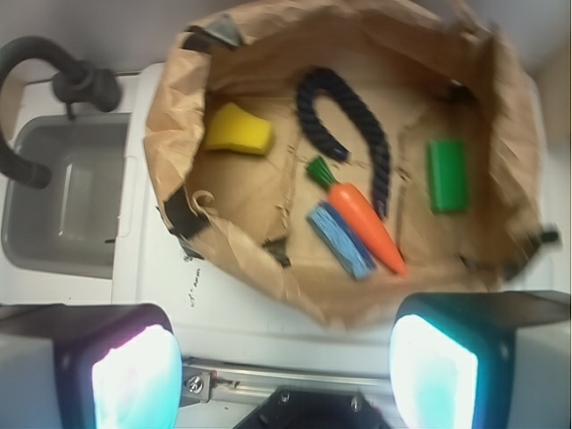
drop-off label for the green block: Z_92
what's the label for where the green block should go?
the green block should go to Z_92.

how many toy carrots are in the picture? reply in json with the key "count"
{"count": 1}

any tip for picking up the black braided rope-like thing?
grip it across one strand and lift slowly

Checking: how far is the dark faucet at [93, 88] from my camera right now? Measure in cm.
29.6

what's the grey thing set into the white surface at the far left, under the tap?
a small grey sink basin

